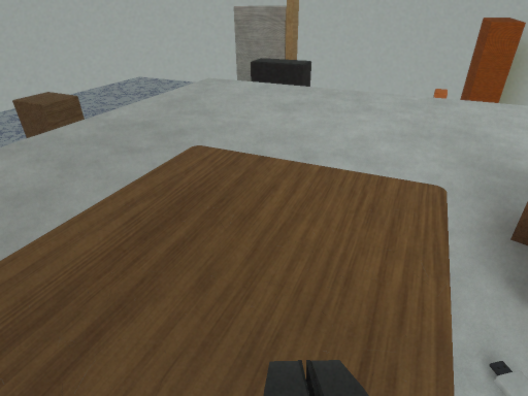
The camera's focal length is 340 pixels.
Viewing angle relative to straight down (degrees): 60
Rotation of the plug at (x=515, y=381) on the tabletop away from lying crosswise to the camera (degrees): 78
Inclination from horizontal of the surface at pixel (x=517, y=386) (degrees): 0
